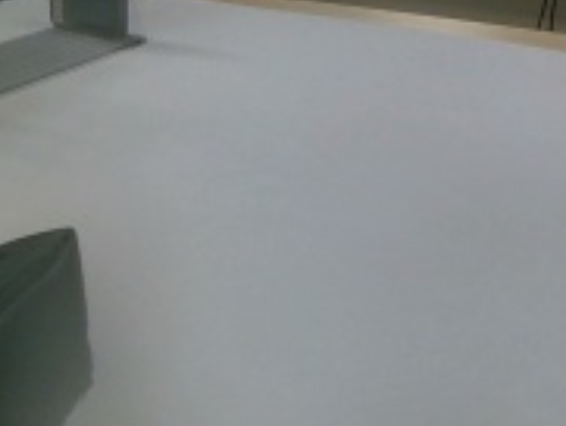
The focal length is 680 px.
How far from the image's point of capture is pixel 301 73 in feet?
1.456

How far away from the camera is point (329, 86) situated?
0.422 m

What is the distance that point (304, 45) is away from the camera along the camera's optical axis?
1.614 ft

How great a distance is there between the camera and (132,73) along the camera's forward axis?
466mm

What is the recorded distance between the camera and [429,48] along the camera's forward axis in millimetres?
465

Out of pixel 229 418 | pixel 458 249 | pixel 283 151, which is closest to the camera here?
pixel 229 418

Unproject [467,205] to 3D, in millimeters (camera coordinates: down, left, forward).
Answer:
(-3, -81, 289)

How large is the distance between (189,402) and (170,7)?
0.462 metres

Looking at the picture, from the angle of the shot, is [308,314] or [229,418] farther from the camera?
[308,314]

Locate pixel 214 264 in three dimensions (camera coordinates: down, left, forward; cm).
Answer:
(2.0, 2.6, 26.9)

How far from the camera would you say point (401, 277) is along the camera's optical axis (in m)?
0.251

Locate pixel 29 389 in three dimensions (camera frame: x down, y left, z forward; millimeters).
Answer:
(19, 27, 77)

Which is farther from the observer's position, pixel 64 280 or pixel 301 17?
pixel 301 17

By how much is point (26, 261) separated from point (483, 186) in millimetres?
253

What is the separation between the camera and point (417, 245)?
0.267 m

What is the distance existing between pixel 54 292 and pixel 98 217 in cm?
23.3

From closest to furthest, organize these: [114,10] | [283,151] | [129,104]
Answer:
[283,151]
[129,104]
[114,10]

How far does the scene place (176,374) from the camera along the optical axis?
22.0 centimetres

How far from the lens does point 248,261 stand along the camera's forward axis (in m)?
0.268

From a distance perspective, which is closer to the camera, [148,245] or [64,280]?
[64,280]

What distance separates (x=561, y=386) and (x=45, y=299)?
16.6 centimetres

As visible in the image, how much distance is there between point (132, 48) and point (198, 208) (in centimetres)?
24.8

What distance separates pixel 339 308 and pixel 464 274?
5.0 centimetres
